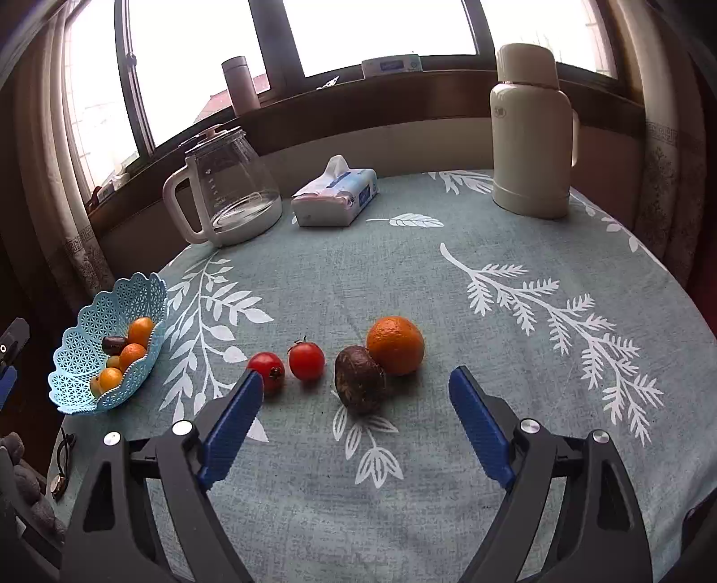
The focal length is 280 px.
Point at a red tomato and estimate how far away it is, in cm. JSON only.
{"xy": [265, 363], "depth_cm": 18.8}
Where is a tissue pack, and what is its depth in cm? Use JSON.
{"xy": [332, 199], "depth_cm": 36.4}
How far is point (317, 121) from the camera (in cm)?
51.5
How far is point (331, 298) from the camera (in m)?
0.264
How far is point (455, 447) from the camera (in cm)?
13.5
